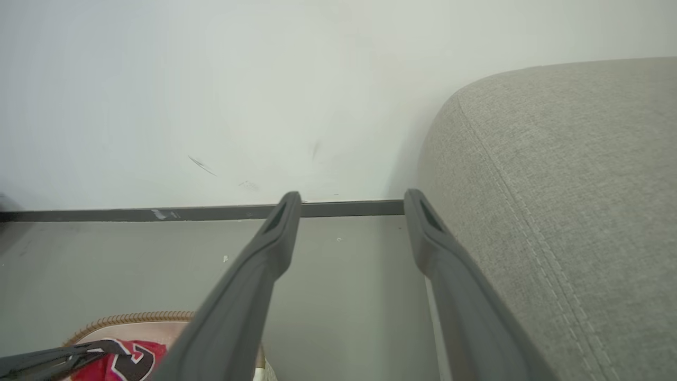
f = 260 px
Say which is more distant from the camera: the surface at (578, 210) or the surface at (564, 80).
That would be the surface at (564, 80).
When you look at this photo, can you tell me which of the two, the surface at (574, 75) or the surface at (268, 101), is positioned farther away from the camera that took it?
The surface at (268, 101), I'd say.
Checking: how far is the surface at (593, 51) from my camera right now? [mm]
It's 329 mm away.
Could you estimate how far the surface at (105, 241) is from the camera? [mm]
The surface at (105, 241) sits about 677 mm away.
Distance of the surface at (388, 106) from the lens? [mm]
Estimated at 423 mm.
